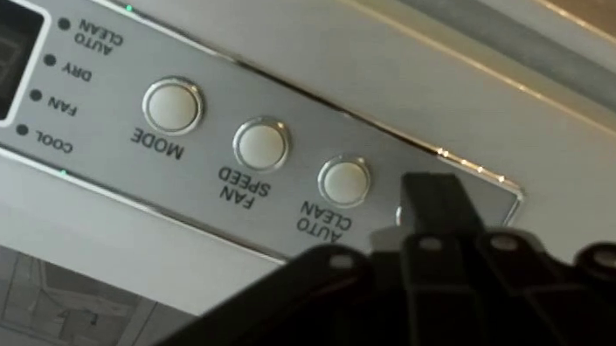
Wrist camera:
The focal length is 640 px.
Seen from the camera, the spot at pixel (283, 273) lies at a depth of 117 millimetres.
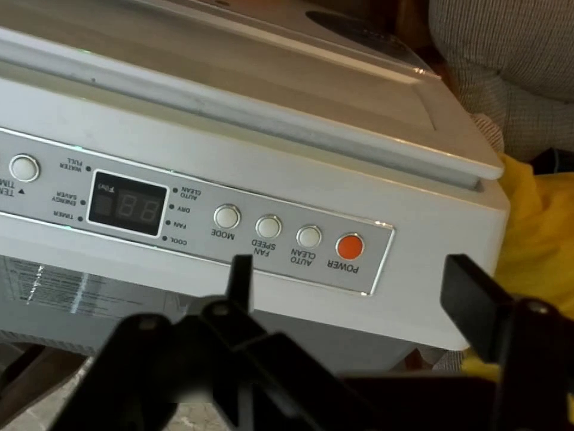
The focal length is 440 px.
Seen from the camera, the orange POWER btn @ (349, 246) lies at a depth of 271 millimetres.
